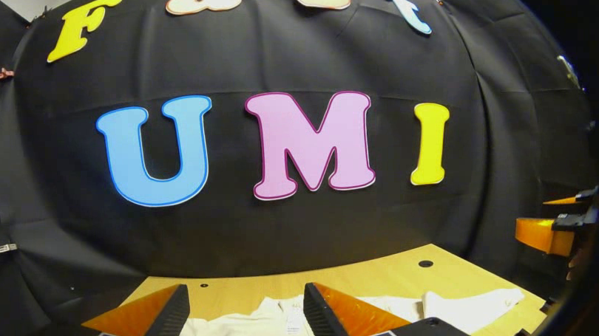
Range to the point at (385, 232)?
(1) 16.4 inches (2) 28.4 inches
(2)
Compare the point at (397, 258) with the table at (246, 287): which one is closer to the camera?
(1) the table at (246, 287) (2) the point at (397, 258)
(1)
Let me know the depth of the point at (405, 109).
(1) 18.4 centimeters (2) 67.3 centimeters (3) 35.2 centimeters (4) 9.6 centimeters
(2)
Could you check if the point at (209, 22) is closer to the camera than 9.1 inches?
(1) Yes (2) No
(2)
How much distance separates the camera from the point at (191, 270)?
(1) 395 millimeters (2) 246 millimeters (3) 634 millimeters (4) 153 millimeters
(3)
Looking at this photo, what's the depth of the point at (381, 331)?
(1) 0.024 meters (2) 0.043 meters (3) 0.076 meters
(3)
